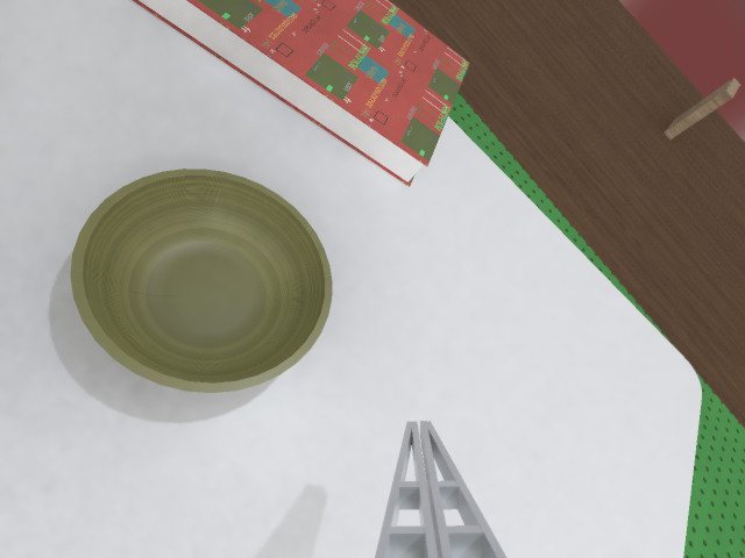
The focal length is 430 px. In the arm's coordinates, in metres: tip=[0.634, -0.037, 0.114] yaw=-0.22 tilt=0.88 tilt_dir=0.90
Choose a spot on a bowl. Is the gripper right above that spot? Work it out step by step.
Bowl: pixel (201, 280)
Where the gripper would land if it went straight down: (341, 448)
Error right in the picture ~ -0.060 m
Error up in the picture ~ 0.057 m
Picture right, in the arm's axes = (cos(yaw), sin(yaw)) = (cos(-0.22), sin(-0.22)) = (0.976, -0.218)
Picture up, in the arm's axes = (-sin(yaw), cos(yaw)) = (0.218, 0.976)
Move = error right * picture right + error up * picture up = -0.060 * (0.976, -0.218) + 0.057 * (0.218, 0.976) = (-0.046, 0.069) m
Goal = tip + move = (0.634, -0.037) + (-0.046, 0.069) = (0.588, 0.032) m
Length of the move = sqrt((-0.046)**2 + 0.069**2) = 0.083 m
Lined up (within 0.02 m)? 0.083 >= 0.02, so no
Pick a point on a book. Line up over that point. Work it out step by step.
Book: pixel (336, 68)
Where the gripper would land if it went straight down: (341, 448)
Error right in the picture ~ -0.014 m
Error up in the picture ~ 0.187 m
Picture right, in the arm's axes = (cos(yaw), sin(yaw)) = (cos(-0.22), sin(-0.22)) = (0.976, -0.218)
Picture up, in the arm's axes = (-sin(yaw), cos(yaw)) = (0.218, 0.976)
Move = error right * picture right + error up * picture up = -0.014 * (0.976, -0.218) + 0.187 * (0.218, 0.976) = (0.027, 0.186) m
Goal = tip + move = (0.634, -0.037) + (0.027, 0.186) = (0.661, 0.149) m
Length of the move = sqrt(0.027**2 + 0.186**2) = 0.188 m
Lined up before moving (within 0.02 m)? 0.188 >= 0.02, so no
